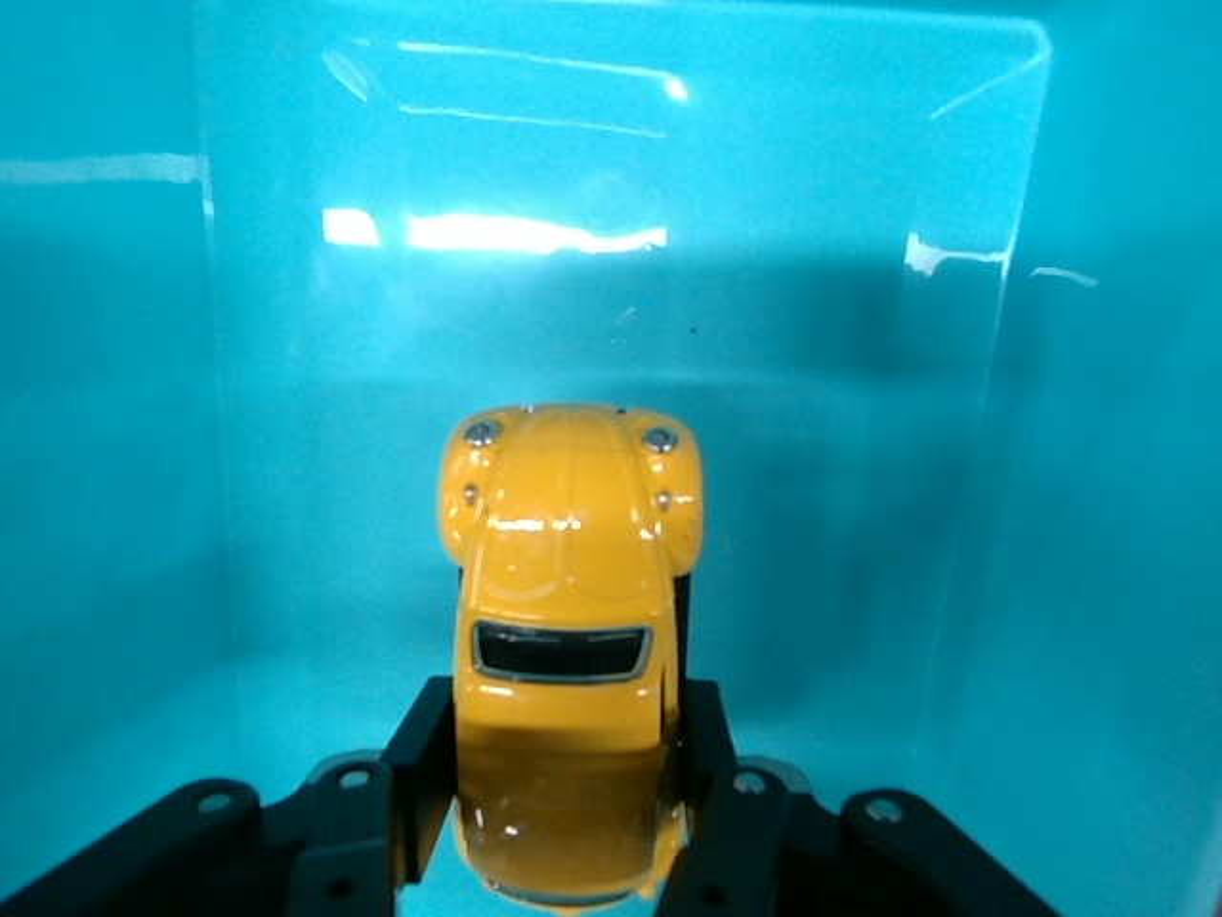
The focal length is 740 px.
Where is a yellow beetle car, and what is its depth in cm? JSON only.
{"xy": [569, 514], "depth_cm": 12.7}
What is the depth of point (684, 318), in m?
0.207
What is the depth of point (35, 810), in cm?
16.3
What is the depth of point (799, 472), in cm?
21.7
